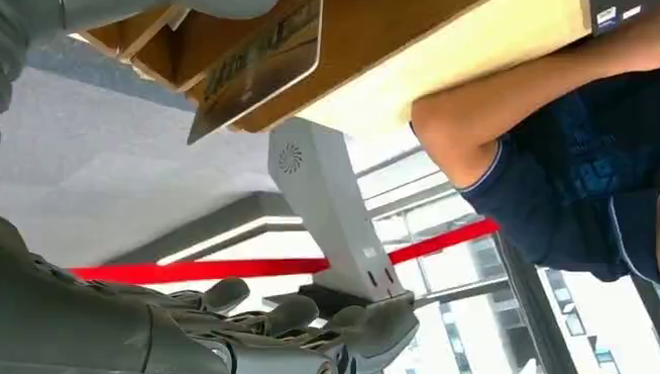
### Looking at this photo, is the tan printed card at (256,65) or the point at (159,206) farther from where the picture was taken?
I'd go with the point at (159,206).

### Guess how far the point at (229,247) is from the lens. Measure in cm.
Estimated at 326.1 centimetres.

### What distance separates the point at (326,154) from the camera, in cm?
136.9 centimetres or so.

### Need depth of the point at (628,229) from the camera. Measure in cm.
I'd estimate 62.1 centimetres.

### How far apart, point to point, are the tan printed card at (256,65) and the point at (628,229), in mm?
approx 646 millimetres

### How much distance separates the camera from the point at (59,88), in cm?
148.7 centimetres.

